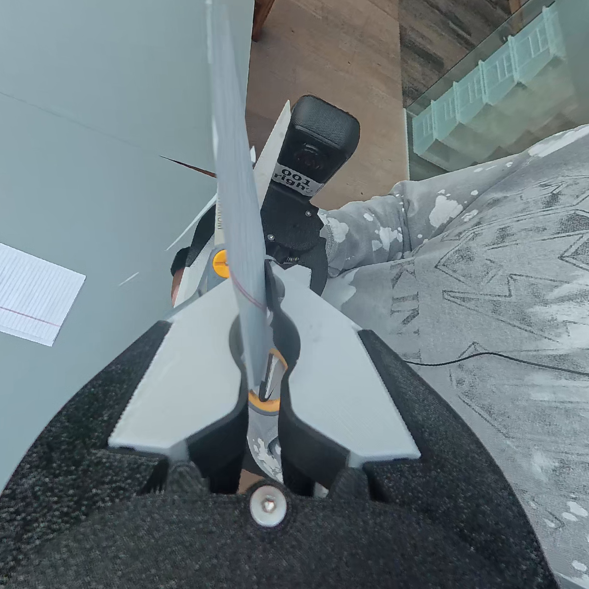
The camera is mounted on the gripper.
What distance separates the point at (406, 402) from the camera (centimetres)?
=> 7.6 cm
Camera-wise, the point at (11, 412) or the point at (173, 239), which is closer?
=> The point at (11, 412)
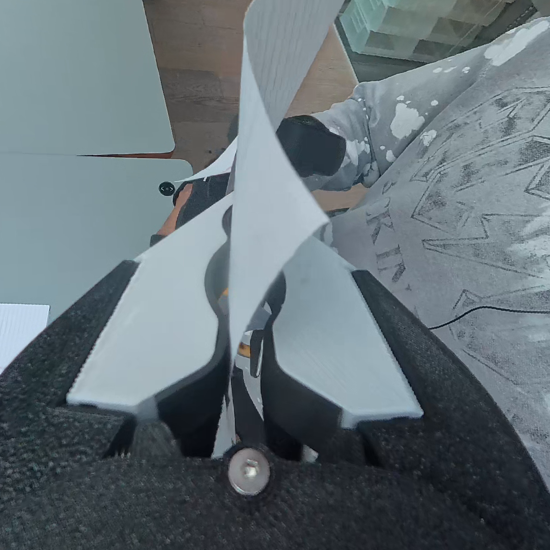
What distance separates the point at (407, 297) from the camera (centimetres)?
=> 33.7 cm
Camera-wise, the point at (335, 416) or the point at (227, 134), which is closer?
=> The point at (335, 416)
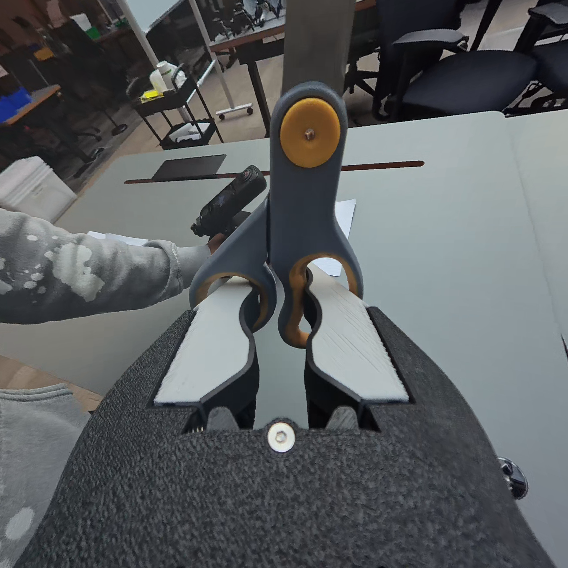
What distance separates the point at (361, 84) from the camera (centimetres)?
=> 195.9 cm
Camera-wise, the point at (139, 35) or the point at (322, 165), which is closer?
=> The point at (322, 165)
